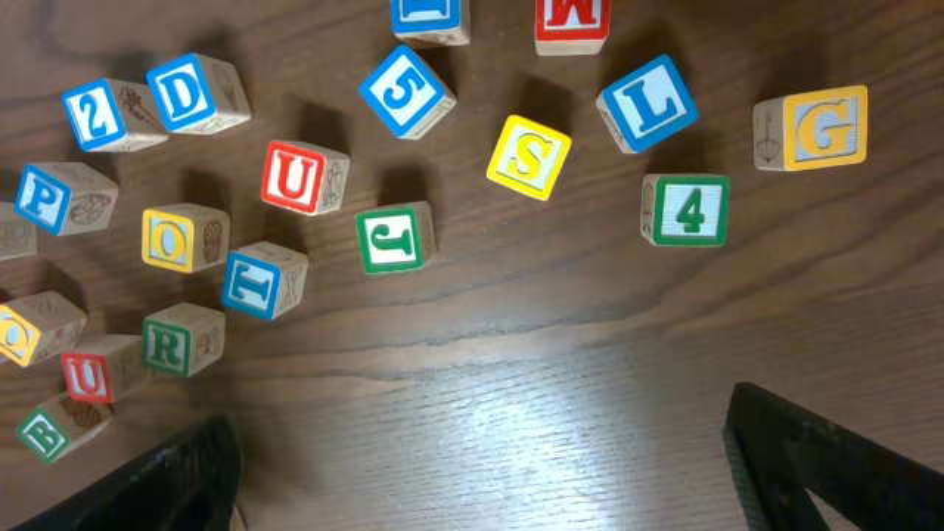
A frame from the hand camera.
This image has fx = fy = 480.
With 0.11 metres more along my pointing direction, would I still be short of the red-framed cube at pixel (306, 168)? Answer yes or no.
yes
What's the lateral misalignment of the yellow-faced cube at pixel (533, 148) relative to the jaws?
2.8 centimetres right
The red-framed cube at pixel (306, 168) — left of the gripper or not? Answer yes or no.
yes
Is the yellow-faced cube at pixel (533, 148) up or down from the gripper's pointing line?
up
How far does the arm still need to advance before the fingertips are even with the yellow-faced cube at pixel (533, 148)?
approximately 13.9 centimetres
